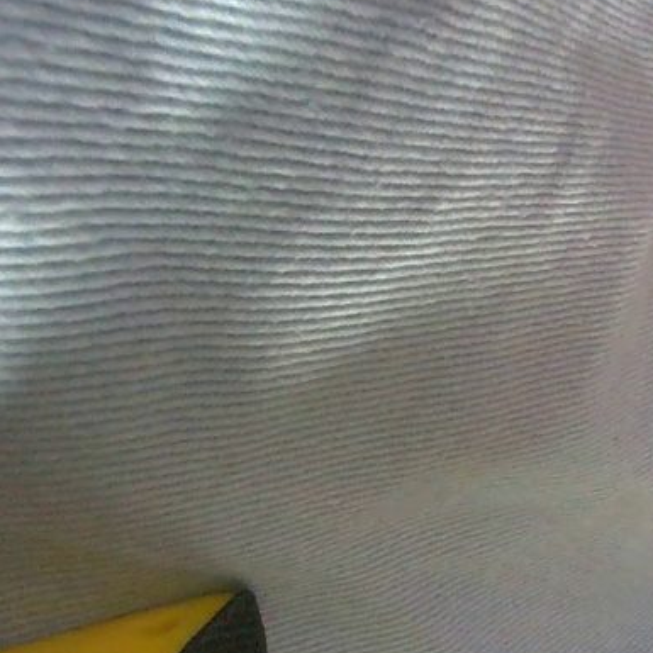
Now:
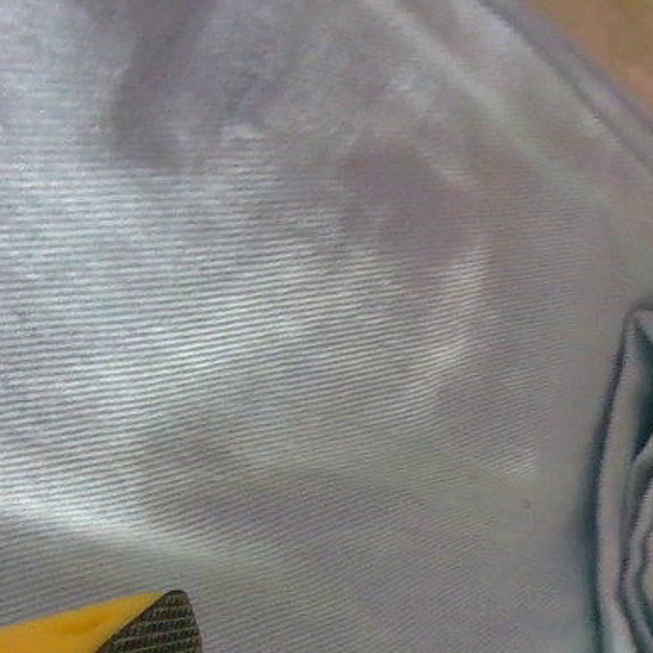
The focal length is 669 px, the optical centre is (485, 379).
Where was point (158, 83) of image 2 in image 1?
out of view
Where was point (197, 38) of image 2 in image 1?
out of view
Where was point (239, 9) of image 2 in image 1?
out of view
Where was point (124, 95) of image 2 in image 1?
out of view
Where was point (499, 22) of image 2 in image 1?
out of view
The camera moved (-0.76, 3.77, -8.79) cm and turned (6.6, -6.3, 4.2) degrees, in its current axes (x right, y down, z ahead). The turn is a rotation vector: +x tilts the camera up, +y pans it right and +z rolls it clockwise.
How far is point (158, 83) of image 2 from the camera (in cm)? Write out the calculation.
Match in image 1: out of view, so can't triangulate
Estimated depth ≈ 14.2 cm
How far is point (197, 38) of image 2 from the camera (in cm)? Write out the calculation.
Match in image 1: out of view, so can't triangulate
Estimated depth ≈ 14.6 cm
